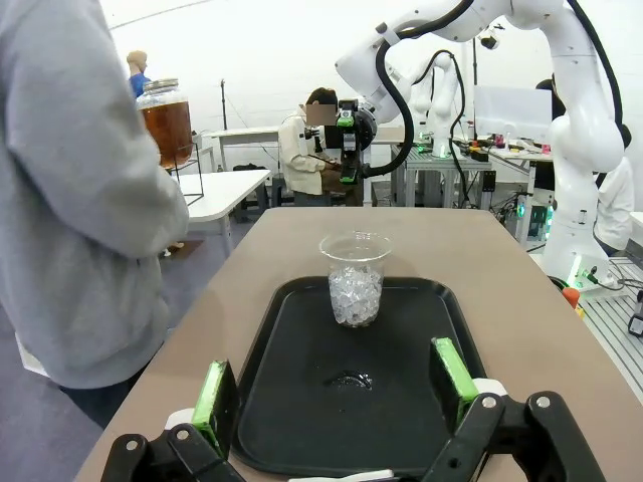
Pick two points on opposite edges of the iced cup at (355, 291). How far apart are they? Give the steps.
Real span ≈ 12.6 cm
Endpoints: (355, 232), (355, 326)
Span in pixels = 326 − 232 = 94 px
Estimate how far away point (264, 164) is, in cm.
365.6
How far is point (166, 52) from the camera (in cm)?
346.3
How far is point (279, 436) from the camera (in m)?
0.314
